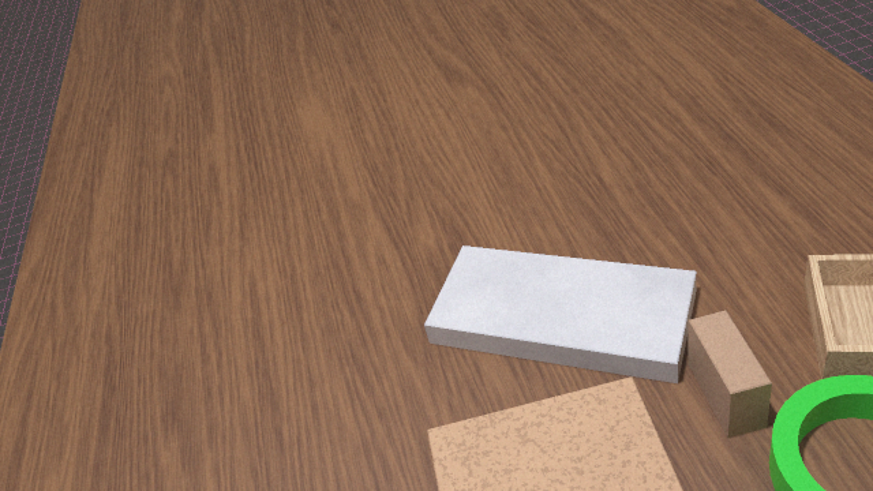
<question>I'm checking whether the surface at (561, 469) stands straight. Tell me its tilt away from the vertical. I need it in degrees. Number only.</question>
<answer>90</answer>
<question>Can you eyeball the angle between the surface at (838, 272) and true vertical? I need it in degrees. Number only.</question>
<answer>0</answer>
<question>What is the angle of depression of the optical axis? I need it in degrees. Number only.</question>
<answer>41</answer>
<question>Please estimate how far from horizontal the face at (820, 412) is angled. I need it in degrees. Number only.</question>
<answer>89</answer>
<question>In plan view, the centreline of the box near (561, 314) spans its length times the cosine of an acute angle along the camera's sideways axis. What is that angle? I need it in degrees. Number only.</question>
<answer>21</answer>
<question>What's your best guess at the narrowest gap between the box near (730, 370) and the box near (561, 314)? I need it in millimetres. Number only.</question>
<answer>4</answer>
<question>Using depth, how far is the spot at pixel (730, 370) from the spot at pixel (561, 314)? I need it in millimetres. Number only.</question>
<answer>124</answer>
